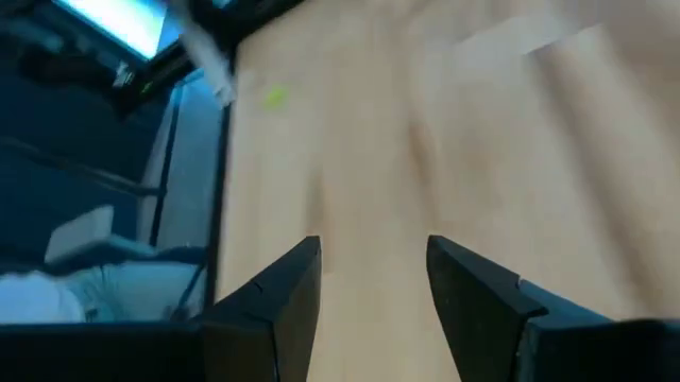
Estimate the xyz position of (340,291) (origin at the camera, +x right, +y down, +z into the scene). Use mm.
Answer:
(-5, 78, 269)

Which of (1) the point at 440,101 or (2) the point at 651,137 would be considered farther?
(1) the point at 440,101

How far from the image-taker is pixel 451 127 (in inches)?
10.63

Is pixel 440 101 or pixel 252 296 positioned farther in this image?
pixel 440 101

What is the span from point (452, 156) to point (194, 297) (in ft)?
0.895

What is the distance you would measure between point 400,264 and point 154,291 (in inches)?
27.95

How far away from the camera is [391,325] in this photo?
0.240 m

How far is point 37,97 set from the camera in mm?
1778

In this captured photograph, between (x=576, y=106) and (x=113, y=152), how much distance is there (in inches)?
95.35

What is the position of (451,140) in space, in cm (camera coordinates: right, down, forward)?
(8.0, -3.9, 26.6)

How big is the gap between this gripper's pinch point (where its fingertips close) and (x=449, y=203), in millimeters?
154

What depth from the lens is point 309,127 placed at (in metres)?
0.353

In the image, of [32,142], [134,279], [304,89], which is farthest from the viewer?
[32,142]

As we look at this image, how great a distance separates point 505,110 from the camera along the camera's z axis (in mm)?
252

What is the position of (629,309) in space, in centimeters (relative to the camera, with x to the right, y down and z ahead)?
(14.7, 6.2, 17.9)

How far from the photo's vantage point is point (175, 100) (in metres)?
2.394

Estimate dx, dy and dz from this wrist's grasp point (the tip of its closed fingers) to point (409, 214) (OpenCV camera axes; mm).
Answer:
(36, -1, 153)

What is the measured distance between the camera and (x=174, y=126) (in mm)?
2259

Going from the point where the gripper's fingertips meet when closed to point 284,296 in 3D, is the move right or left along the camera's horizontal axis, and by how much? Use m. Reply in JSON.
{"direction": "left", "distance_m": 0.023}

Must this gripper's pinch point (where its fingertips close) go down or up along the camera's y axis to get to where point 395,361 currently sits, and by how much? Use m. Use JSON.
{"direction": "down", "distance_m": 0.095}

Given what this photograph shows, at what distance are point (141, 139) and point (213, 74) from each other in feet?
7.037

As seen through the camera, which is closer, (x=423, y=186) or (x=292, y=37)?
(x=423, y=186)

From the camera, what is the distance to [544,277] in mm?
203

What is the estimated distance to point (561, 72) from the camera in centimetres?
24.1

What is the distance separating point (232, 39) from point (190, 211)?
1.536 metres

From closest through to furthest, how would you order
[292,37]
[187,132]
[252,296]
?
[252,296] → [292,37] → [187,132]

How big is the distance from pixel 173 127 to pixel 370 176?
2322 mm
